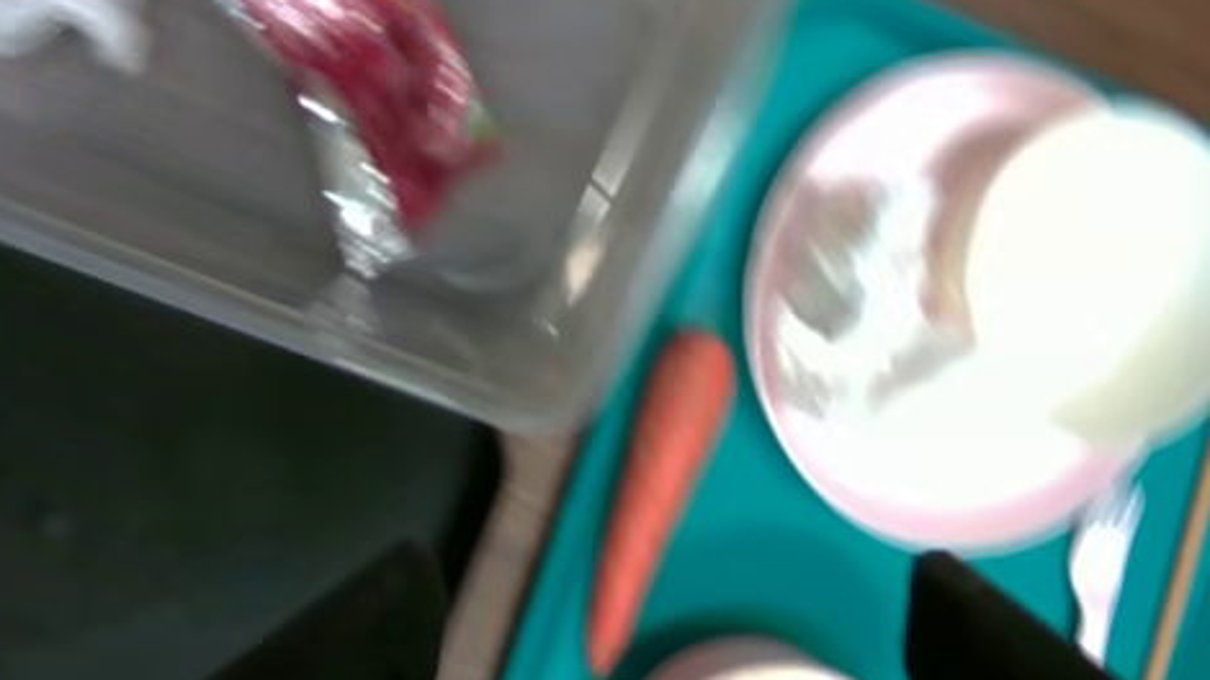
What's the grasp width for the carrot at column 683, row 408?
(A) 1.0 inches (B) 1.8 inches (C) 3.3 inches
(A)
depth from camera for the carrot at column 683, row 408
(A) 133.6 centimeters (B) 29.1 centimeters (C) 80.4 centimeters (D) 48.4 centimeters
(B)
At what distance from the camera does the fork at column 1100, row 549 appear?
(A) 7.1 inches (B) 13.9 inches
(B)
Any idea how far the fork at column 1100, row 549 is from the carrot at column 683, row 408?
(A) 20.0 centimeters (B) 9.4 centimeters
(A)
